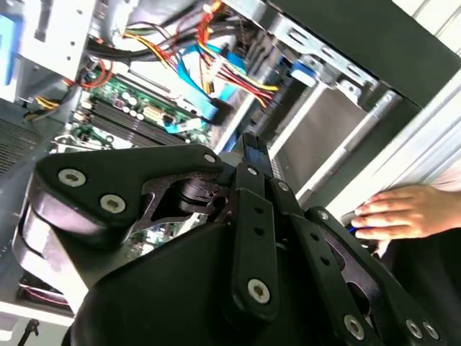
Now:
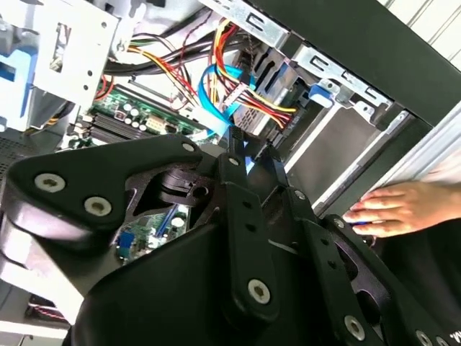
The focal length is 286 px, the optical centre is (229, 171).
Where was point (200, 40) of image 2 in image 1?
[194, 26]
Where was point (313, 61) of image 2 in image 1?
[291, 33]
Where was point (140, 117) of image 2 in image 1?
[139, 106]
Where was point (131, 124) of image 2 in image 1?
[129, 112]
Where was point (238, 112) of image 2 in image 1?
[230, 98]
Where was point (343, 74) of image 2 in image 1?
[323, 48]
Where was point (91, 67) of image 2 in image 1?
[73, 37]
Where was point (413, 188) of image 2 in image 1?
[422, 191]
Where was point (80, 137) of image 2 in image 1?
[80, 124]
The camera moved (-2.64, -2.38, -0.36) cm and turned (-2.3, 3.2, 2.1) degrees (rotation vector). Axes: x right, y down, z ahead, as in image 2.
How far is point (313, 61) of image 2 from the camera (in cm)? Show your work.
Same point in image 1: (291, 33)
Lens distortion: small
Without the rotation = (291, 33) rotated by (2.3, -3.2, -2.1) degrees = (270, 18)
Shift in x = 270 - 313 = -43 px
Pixels from centre = 270 - 229 = 41 px
Depth = (focal length * move right - pixels from centre * move ahead) / shift = (286 * (-2.64) - 41 * (-0.36)) / (-43) = (-755.04 - (-14.76)) / (-43) = -740.28 / (-43) = 17.2 cm
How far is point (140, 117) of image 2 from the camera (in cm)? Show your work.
Same point in image 1: (139, 106)
Lens distortion: small
Without the rotation = (139, 106) rotated by (2.3, -3.2, -2.1) degrees = (117, 96)
Shift in x = 117 - 140 = -23 px
Pixels from centre = 117 - 229 = -112 px
Depth = (focal length * move right - pixels from centre * move ahead) / shift = (286 * (-2.64) - (-112) * (-0.36)) / (-23) = (-755.04 - 40.32) / (-23) = -795.36 / (-23) = 34.6 cm
